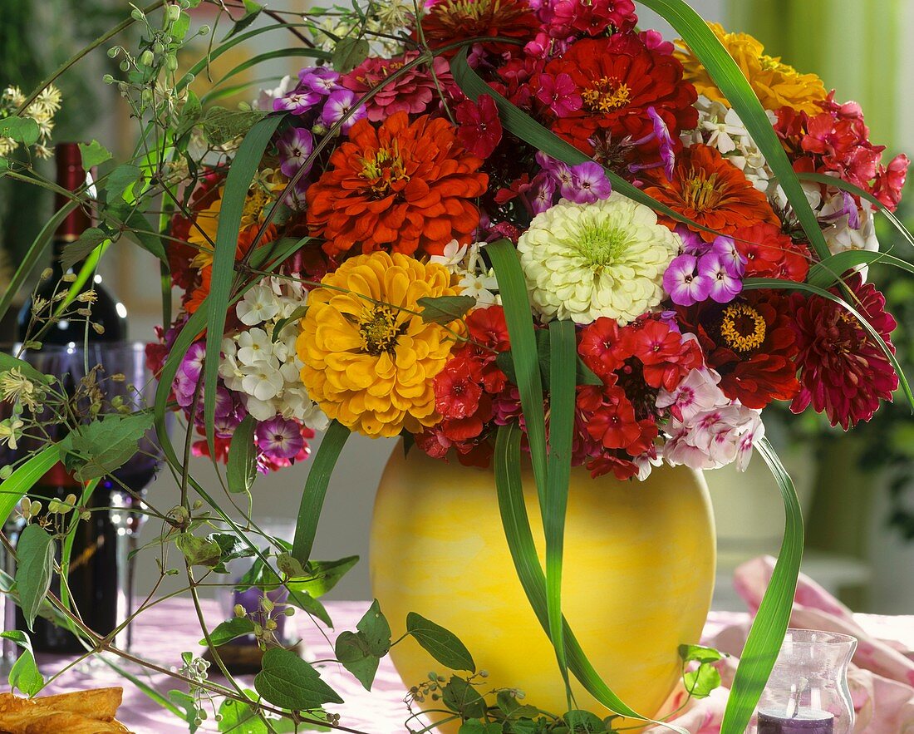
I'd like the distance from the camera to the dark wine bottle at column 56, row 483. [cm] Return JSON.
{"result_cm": 96.7}
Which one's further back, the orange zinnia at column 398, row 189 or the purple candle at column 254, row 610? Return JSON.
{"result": "purple candle"}
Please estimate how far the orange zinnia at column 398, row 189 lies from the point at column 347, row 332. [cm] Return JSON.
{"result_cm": 6.9}
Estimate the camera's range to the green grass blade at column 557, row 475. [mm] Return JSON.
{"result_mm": 646}
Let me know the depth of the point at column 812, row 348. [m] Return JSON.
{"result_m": 0.730}
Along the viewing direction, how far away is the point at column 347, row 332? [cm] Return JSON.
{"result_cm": 71.5}
